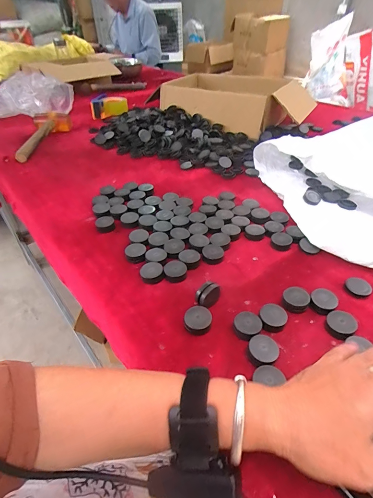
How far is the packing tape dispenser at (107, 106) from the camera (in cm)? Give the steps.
Opposite edges: (90, 109), (128, 103)
Real size ≈ 14.3 cm
Size in the image = √((128 - 90)² + (109 - 103)²) = 38 px
Focal length ≈ 290 px
Depth = focal length × real size / size in the image = 290 × 14.3 / 38 = 109.1 cm
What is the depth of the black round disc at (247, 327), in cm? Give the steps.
Opposite edges: (232, 325), (262, 325)
Real size ≈ 3.6 cm
Size in the image = 262 - 232 = 30 px
Depth = focal length × real size / size in the image = 290 × 3.6 / 30 = 34.8 cm
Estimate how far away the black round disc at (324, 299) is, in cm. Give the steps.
Opposite edges: (310, 301), (338, 301)
Real size ≈ 3.7 cm
Size in the image = 338 - 310 = 28 px
Depth = focal length × real size / size in the image = 290 × 3.7 / 28 = 38.3 cm
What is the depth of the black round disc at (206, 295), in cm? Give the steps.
Opposite edges: (208, 281), (208, 308)
Real size ≈ 3.5 cm
Size in the image = 308 - 281 = 27 px
Depth = focal length × real size / size in the image = 290 × 3.5 / 27 = 37.6 cm
